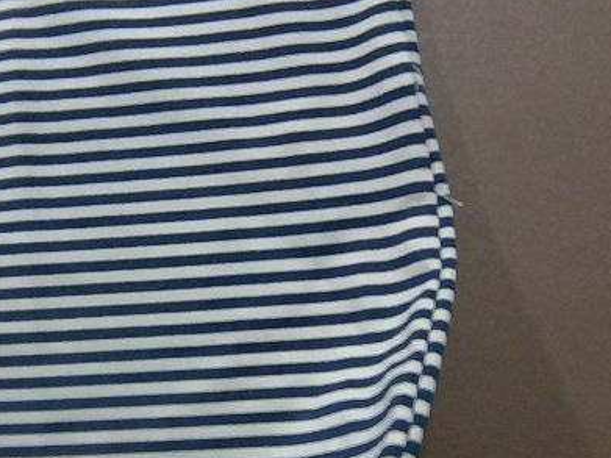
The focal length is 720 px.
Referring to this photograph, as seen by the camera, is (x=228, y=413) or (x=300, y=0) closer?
(x=228, y=413)

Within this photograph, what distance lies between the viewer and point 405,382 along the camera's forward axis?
0.186 m

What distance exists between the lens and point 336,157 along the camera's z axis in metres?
0.209

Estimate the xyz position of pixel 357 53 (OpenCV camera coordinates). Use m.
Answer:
(0.015, -0.051, 0.216)

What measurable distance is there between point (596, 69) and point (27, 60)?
0.167 meters

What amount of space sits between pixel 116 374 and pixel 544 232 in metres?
0.126

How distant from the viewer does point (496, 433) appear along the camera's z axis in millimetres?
192

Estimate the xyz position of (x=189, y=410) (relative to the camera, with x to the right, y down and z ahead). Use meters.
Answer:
(-0.032, 0.051, 0.199)

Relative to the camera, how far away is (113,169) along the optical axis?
21.4 cm

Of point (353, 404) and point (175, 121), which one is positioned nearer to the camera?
point (353, 404)

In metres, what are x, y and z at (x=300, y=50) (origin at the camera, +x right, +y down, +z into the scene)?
(-0.001, -0.053, 0.219)

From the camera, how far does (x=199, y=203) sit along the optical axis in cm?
20.9

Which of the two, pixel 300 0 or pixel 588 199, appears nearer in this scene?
pixel 588 199

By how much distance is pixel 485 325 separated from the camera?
7.75 inches

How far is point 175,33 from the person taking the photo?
0.222m

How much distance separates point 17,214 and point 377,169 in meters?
0.106

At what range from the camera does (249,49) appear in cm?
22.0

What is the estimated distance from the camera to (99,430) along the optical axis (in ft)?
0.657

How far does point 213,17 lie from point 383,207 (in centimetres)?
7.8

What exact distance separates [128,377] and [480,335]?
9.9 centimetres

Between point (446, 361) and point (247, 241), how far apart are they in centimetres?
6.4
